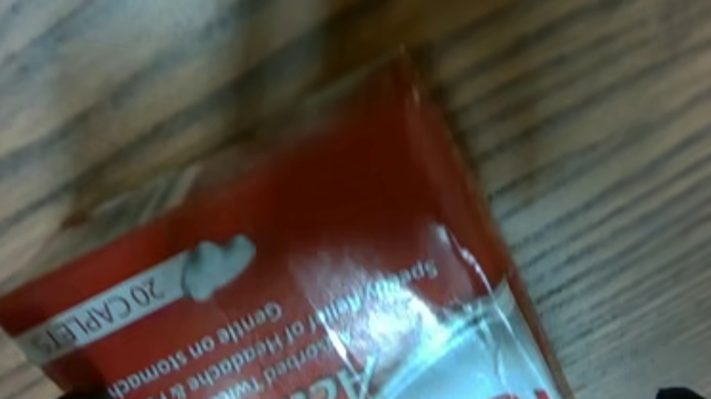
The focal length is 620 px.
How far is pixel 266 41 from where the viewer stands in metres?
0.103

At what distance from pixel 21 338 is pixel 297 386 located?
1.64 inches

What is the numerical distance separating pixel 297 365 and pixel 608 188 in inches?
2.73

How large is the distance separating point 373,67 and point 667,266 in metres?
0.077

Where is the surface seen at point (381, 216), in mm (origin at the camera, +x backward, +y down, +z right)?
(-89, 2, 4)

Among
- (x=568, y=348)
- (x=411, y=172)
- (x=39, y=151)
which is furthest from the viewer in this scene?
(x=568, y=348)

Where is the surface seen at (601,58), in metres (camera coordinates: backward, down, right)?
(-0.109, -0.025, 0.044)

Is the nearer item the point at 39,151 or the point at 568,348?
the point at 39,151

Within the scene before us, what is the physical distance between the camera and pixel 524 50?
0.352 feet

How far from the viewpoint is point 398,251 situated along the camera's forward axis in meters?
0.091

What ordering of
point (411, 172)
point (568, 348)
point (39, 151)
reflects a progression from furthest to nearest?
1. point (568, 348)
2. point (39, 151)
3. point (411, 172)

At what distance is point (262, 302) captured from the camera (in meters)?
0.093

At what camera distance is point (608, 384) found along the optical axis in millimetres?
144

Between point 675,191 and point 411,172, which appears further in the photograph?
point 675,191

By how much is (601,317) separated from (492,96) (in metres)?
0.059

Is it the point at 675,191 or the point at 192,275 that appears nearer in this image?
the point at 192,275

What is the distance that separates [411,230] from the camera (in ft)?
0.295

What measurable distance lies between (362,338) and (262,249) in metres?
0.021

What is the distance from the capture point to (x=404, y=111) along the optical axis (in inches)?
3.35

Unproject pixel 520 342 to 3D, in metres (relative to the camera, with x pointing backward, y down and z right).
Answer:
(-0.099, 0.023, 0.027)

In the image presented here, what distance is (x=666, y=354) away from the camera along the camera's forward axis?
14.1cm

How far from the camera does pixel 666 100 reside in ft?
0.371

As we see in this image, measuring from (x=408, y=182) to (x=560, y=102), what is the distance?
0.136ft
